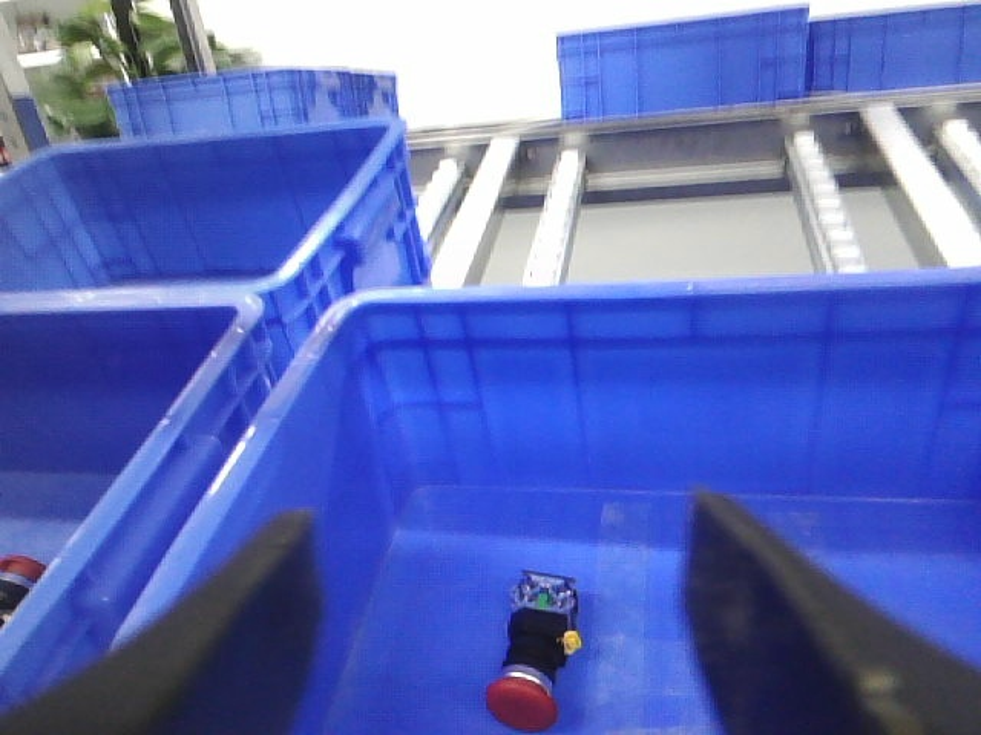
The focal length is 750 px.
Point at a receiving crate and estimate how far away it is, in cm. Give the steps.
Position in the image: (247, 100)
Edge pixels: (113, 110), (395, 91)
Size in pixels = sqrt((395 - 113)**2 + (110 - 91)**2) = 283 px
Actual size ~ 60.6 cm
Distance from the camera = focal length * actual size / size in pixels = 750 * 60.6 / 283 = 160.6 cm
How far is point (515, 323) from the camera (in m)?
0.446
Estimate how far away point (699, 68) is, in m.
1.332
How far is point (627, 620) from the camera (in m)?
0.441
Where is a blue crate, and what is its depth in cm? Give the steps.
Position in the image: (716, 62)
Edge pixels: (562, 77), (804, 53)
Size in pixels = sqrt((804 - 562)**2 + (77 - 53)**2) = 243 px
Actual size ~ 41.1 cm
Distance from the camera = focal length * actual size / size in pixels = 750 * 41.1 / 243 = 126.9 cm
